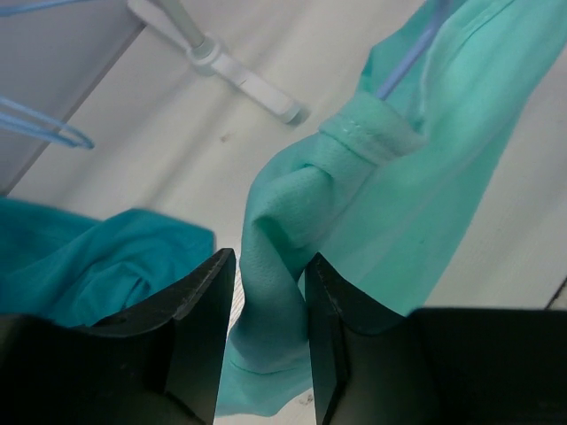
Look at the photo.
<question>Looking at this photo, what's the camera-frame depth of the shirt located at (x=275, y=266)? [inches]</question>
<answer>Maybe 4.9 in.</answer>
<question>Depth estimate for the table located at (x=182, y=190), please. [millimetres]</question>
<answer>I'd say 498 mm.</answer>
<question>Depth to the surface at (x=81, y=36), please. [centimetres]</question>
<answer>Its depth is about 54.7 cm.</answer>
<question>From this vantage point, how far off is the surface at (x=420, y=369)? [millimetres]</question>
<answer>The camera is 33 mm from the surface at (x=420, y=369).</answer>
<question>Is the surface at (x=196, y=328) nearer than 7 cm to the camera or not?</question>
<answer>no</answer>
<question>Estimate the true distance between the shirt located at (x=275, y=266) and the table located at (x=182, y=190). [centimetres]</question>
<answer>My estimate is 40.2 cm.</answer>
